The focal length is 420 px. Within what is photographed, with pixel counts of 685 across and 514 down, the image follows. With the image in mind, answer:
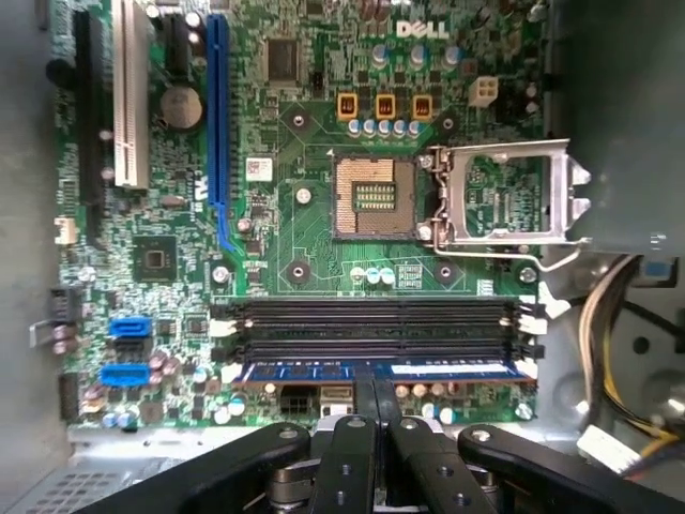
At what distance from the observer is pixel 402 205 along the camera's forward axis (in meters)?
0.212

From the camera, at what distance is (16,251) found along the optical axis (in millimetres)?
186

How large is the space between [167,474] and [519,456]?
0.255 feet

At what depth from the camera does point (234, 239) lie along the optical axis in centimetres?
21.2

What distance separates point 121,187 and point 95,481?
14.3 cm

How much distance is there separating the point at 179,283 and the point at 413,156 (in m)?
0.133

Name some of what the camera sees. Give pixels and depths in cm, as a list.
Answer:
- ram [450, 369]: 20.4 cm

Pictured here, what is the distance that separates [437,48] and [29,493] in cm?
28.6

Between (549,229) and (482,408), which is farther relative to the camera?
(482,408)

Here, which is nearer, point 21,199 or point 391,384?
point 391,384

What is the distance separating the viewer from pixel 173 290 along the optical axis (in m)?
0.212

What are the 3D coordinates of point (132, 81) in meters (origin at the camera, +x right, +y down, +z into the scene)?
(-0.097, -0.082, 0.191)

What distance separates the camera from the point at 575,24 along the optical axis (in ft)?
0.664

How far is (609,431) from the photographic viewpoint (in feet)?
0.752

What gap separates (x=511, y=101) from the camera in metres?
0.211

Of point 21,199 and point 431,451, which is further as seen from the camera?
point 21,199

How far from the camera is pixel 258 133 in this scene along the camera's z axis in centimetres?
20.9

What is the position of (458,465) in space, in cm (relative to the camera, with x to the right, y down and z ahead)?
(2.5, 4.4, 9.2)
